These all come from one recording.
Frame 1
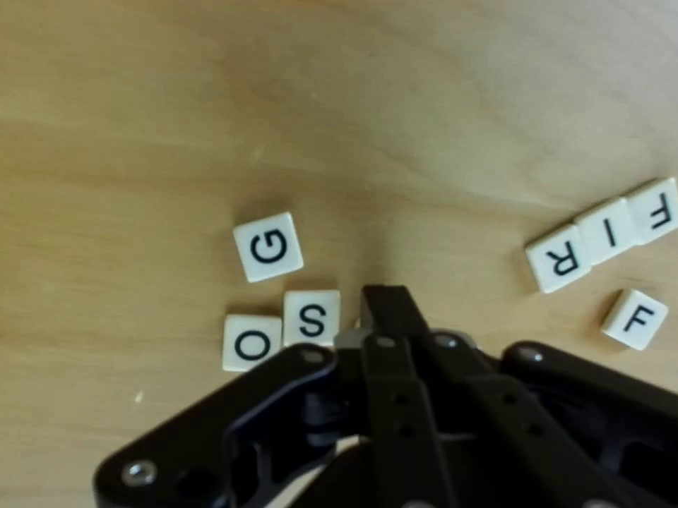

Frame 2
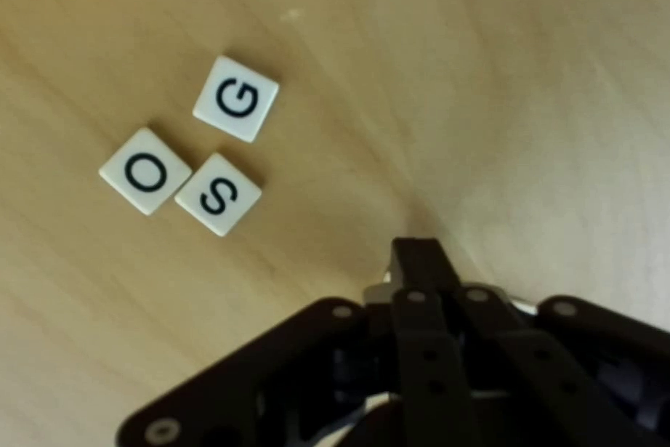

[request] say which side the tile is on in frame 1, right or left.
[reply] Right.
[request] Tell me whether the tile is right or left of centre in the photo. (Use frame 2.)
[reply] Left.
